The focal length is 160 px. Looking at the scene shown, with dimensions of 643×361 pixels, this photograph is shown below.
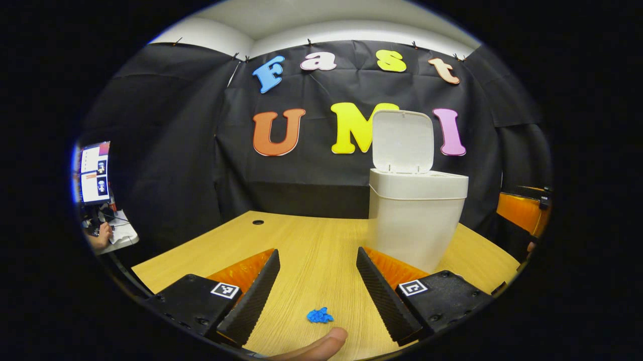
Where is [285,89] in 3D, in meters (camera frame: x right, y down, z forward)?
(-0.198, -0.609, 0.750)

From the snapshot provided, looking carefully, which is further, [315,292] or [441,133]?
[441,133]

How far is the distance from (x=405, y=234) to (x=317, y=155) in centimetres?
59.5

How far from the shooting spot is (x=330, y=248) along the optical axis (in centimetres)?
45.4

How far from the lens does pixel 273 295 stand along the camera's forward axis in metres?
0.238

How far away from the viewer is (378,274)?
0.094 meters

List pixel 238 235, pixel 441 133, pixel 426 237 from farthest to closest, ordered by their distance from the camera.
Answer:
pixel 441 133, pixel 238 235, pixel 426 237

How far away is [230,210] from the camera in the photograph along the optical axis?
0.839 metres

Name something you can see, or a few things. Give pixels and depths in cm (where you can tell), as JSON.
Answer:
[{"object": "small blue crumpled paper", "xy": [319, 315]}, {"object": "wooden desktop", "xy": [311, 241], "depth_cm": 50.1}]

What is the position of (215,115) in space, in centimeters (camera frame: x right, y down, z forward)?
(-67.9, -51.1, 78.7)

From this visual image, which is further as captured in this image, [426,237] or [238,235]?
[238,235]

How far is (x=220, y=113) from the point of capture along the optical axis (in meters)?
0.799

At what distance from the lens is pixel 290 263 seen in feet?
1.192

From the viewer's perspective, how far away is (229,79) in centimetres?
79.2

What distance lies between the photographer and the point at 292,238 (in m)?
0.516

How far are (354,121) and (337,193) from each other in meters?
0.411

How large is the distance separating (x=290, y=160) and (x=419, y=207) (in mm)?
648

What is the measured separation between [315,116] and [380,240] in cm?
71.0
